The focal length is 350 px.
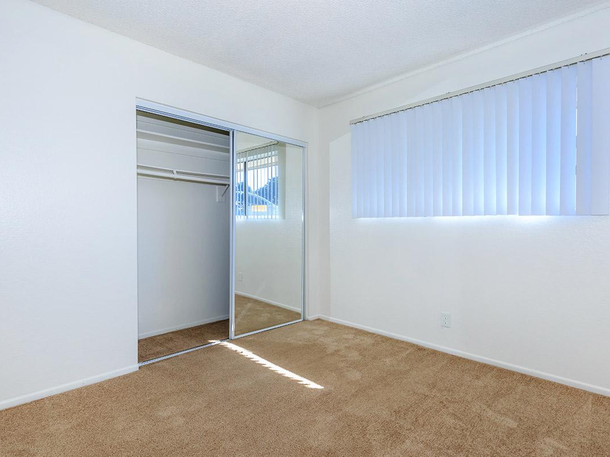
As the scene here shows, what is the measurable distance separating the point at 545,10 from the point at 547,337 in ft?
7.59

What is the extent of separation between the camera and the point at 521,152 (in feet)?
8.70

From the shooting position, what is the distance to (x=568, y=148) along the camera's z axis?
244 cm

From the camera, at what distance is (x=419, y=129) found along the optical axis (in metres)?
3.32

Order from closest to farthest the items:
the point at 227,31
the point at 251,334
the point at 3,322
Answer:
the point at 3,322
the point at 227,31
the point at 251,334

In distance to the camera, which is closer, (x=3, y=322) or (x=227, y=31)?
(x=3, y=322)

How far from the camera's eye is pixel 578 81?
2418 millimetres

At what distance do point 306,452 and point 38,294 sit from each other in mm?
2002

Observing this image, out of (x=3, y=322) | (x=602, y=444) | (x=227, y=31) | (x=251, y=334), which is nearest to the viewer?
(x=602, y=444)

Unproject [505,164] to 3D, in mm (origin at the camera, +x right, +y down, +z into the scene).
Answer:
(1583, -509, 2765)

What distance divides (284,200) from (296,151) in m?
0.66

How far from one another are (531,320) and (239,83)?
11.0ft

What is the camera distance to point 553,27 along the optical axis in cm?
254

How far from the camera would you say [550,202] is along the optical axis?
251 centimetres

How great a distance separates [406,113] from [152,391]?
319cm

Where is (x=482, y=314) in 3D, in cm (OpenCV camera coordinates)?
(149, 72, 295)

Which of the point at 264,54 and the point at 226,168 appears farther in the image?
the point at 226,168

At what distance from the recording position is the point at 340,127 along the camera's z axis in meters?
4.14

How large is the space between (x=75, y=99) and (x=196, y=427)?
233 centimetres

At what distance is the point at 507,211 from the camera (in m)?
2.73

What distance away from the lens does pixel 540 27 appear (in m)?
2.58

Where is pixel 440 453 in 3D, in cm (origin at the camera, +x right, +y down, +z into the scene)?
(69, 115, 179)

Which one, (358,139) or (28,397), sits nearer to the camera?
(28,397)
